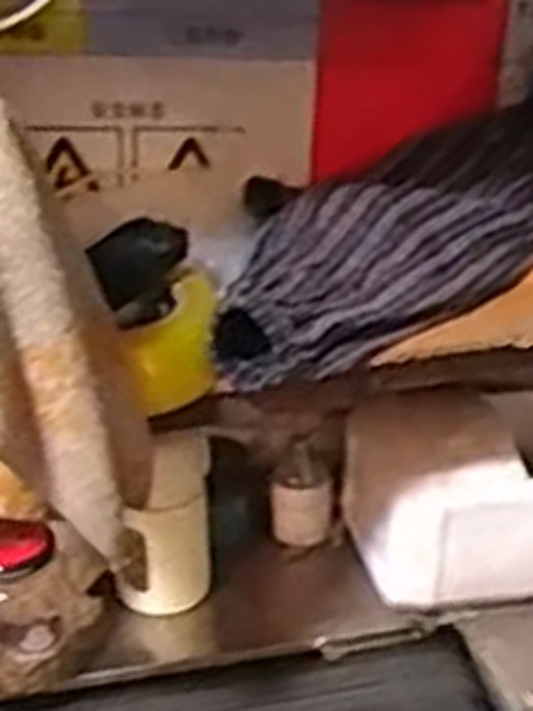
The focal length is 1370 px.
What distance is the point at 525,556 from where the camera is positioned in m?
1.063

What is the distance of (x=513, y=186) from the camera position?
101.5cm

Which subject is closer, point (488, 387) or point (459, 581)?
point (459, 581)

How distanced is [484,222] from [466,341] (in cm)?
11.5

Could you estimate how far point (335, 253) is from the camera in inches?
37.35

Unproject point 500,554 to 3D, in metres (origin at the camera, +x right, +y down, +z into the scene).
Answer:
(0.182, 0.155, 1.055)

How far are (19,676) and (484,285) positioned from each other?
44.6 cm

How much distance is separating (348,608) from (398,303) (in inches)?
11.59

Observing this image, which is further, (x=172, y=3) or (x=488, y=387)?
(x=488, y=387)

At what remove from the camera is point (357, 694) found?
1.030 metres

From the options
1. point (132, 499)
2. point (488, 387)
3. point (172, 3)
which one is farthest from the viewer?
point (488, 387)

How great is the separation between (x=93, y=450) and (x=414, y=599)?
1.237 ft

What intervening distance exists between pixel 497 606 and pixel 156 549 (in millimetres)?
278

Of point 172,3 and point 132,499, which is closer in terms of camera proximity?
point 132,499

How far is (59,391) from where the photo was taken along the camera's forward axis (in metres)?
0.769

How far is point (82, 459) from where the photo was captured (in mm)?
796

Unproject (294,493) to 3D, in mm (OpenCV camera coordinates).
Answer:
(24, 117, 1164)

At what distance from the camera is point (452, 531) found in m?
1.026

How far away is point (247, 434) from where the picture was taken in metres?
1.192

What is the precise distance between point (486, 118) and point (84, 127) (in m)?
0.300

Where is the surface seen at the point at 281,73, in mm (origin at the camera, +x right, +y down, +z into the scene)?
(12, -215, 1073)

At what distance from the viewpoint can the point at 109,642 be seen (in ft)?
3.623

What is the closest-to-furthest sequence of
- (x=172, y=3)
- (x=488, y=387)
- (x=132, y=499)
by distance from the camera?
(x=132, y=499)
(x=172, y=3)
(x=488, y=387)
